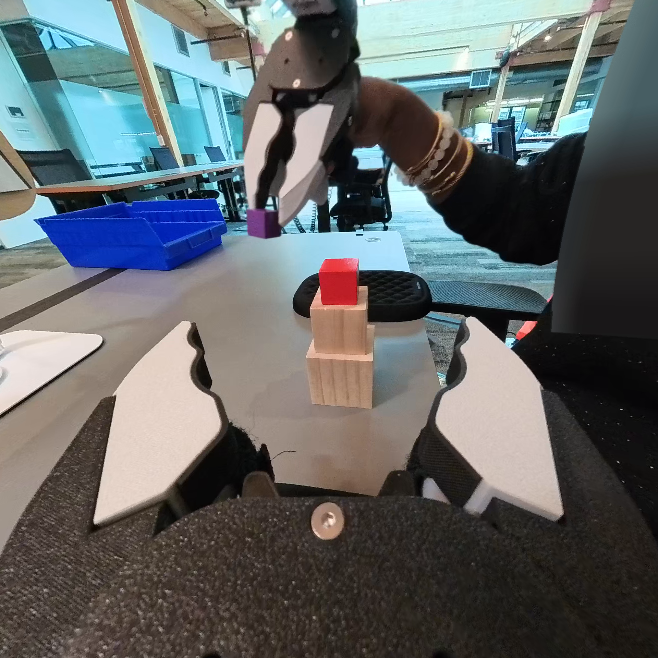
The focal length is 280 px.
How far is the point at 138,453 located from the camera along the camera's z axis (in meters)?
0.07

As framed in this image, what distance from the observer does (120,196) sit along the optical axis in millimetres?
2031

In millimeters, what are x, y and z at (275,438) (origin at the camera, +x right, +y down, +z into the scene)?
(-41, 83, 209)

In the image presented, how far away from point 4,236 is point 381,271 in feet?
18.16

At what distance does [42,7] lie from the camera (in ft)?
11.50

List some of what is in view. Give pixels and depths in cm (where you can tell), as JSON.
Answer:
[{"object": "smaller wooden cube", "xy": [338, 329], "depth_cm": 19.6}, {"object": "purple cube", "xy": [263, 222], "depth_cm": 21.6}, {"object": "grey table", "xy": [199, 320]}, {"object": "blue bin", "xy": [131, 235], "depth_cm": 51.1}, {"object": "large wooden cube", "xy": [340, 379], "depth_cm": 21.4}, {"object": "red cube", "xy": [338, 281], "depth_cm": 18.2}]

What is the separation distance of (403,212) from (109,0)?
5.54 m

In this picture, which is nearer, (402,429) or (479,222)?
(402,429)

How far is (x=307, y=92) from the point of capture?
21.2cm

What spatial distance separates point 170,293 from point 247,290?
128mm

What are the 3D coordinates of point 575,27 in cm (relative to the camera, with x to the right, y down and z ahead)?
(430.0, -524.3, 480.8)

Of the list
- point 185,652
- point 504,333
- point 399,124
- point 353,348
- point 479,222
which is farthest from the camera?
point 504,333

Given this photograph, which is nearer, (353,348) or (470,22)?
(353,348)

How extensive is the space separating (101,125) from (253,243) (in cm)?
587.1

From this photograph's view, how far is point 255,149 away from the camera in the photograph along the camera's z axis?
22.7 centimetres

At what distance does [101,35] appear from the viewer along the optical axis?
415.1cm

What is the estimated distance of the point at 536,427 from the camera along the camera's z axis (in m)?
0.07

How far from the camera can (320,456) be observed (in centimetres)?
19.4
